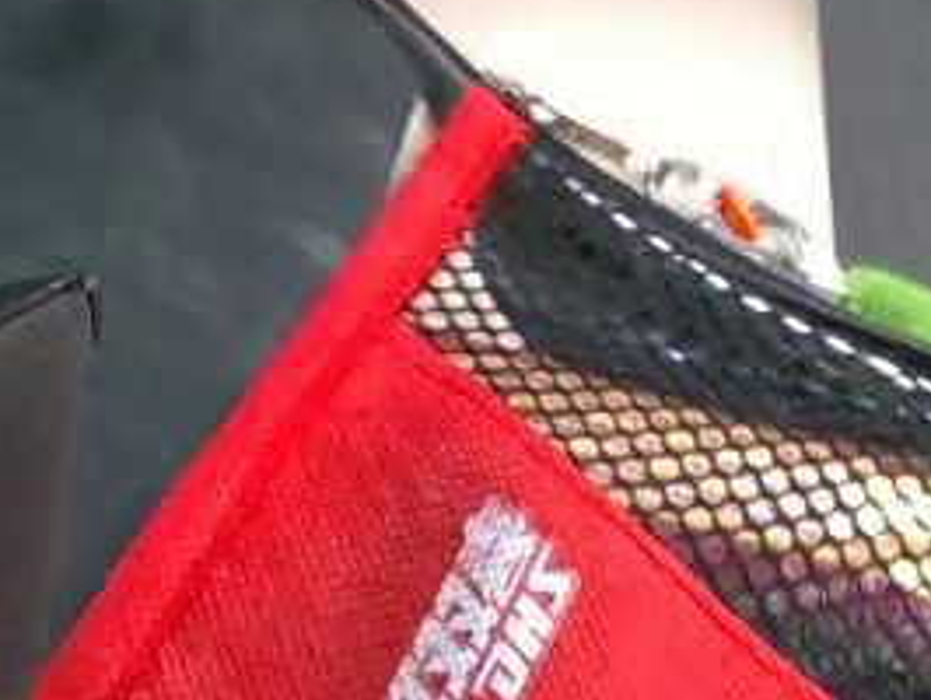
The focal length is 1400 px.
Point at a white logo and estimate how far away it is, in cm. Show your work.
Location: (498, 603)
Endpoints: (413, 640), (523, 695)
Span in pixels = sqrt((523 - 413)^2 + (695 - 640)^2) = 123 px
True span: about 1.5 cm
Distance from the camera = focal length * true span / span in pixels = 1400 * 1.5 / 123 = 17.1 cm
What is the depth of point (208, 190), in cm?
21.5
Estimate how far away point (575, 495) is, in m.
0.190
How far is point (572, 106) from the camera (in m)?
0.262
